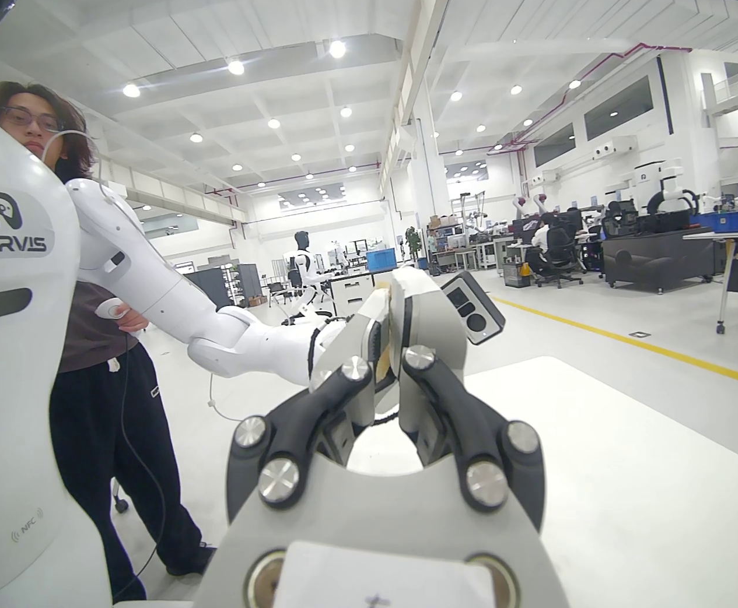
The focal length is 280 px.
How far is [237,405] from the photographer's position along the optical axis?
250.5cm

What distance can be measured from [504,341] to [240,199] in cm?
714.6

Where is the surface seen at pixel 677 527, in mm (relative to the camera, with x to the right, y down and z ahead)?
(361, 265, 280)

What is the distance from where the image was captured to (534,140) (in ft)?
21.88

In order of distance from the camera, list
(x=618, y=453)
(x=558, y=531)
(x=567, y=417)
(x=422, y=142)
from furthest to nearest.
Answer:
(x=422, y=142) → (x=567, y=417) → (x=618, y=453) → (x=558, y=531)

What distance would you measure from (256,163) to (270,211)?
1.23m

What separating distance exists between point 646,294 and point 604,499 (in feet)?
13.78

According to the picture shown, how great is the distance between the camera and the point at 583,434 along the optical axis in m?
0.47

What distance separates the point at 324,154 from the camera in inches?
256.25

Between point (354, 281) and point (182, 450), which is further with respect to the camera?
point (354, 281)

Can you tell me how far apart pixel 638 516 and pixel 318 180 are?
25.554 ft

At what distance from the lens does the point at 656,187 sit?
286.0 centimetres

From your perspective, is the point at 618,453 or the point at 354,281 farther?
the point at 354,281

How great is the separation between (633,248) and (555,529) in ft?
14.31

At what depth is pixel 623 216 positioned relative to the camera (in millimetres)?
3487

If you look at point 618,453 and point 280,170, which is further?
point 280,170

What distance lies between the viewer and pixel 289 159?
20.964ft

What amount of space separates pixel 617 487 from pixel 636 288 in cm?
464.3

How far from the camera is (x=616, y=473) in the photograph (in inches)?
14.88

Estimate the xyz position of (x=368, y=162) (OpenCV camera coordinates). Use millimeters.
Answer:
(76, -3690, 7142)

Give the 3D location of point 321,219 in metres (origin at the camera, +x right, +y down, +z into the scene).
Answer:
(-1.105, -2.164, 7.116)

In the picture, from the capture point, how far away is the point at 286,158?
635.4cm

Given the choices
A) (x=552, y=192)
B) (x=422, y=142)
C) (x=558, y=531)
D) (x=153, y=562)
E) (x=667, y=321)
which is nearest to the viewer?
(x=558, y=531)
